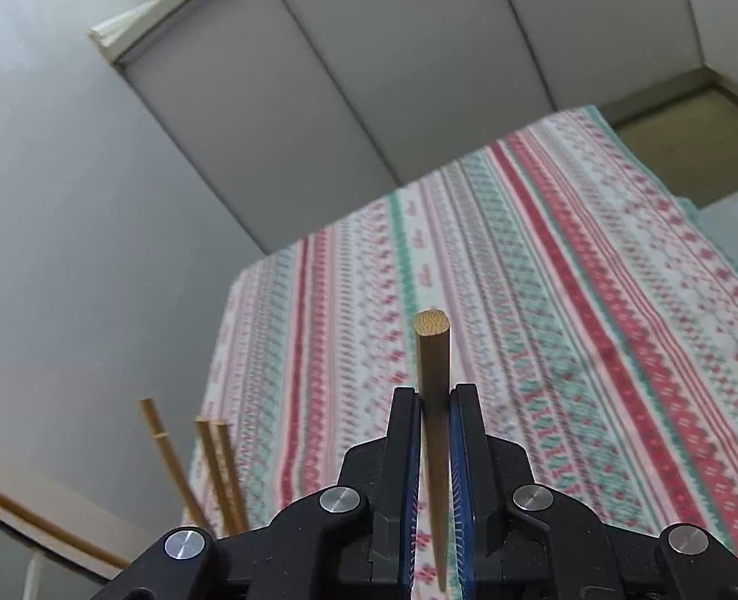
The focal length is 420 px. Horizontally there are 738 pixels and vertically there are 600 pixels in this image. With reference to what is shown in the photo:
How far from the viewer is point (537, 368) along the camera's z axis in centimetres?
38.5

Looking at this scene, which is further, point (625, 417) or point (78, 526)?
point (78, 526)

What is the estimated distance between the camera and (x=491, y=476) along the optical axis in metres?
0.09

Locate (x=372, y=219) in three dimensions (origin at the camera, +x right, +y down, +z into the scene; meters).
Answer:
(0.005, -0.111, 0.671)

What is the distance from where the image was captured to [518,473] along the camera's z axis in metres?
0.09

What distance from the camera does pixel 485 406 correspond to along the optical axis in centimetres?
38.5

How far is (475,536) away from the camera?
72mm

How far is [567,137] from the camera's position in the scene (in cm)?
56.3

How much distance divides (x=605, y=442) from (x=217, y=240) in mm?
944

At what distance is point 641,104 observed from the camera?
3.189ft

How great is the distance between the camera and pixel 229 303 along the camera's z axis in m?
0.73

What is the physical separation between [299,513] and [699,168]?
3.352 ft

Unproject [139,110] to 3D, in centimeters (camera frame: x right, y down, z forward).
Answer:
(-52.0, -40.3, 92.9)

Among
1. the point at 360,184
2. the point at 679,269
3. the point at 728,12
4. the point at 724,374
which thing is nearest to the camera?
the point at 724,374

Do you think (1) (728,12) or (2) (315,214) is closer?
(1) (728,12)

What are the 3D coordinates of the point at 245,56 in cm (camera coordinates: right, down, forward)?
(-27.4, -50.3, 90.7)

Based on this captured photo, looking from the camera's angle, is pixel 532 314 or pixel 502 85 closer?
pixel 532 314

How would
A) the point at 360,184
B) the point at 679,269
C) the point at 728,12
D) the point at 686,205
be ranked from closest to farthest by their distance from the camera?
the point at 679,269
the point at 686,205
the point at 728,12
the point at 360,184

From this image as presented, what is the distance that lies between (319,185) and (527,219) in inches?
27.88

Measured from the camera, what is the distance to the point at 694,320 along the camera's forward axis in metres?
0.32

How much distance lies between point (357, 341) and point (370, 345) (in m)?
0.02

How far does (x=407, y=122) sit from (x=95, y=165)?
66.8cm

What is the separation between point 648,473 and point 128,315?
769mm
